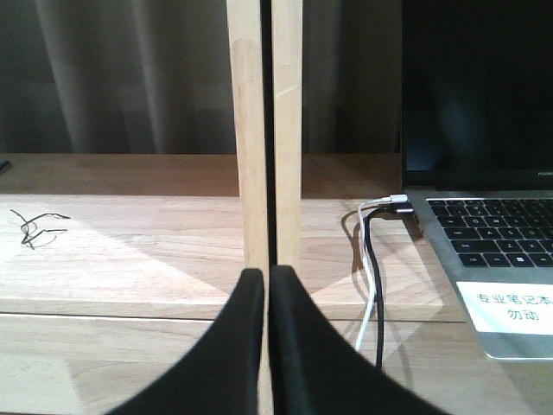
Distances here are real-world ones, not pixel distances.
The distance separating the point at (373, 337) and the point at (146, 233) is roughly 233 millimetres.
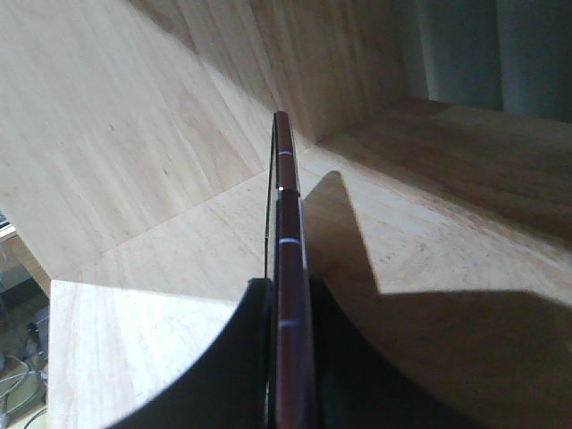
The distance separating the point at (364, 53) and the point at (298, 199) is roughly 247 millimetres.
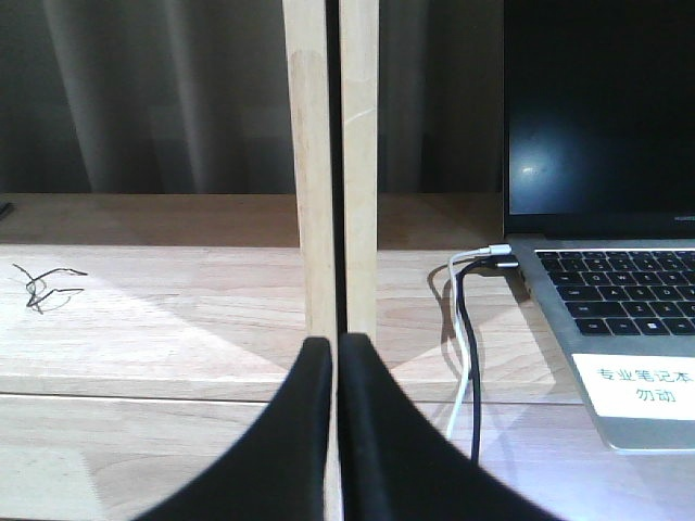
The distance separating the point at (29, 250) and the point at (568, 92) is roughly 492 millimetres.
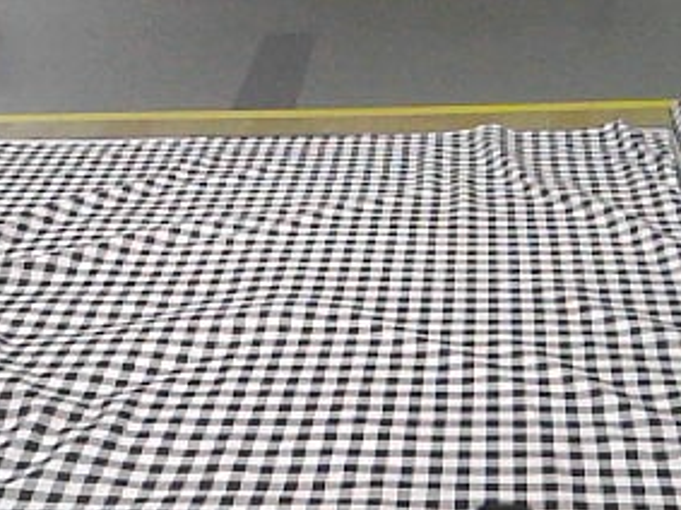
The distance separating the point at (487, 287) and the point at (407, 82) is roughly 2267 millimetres.
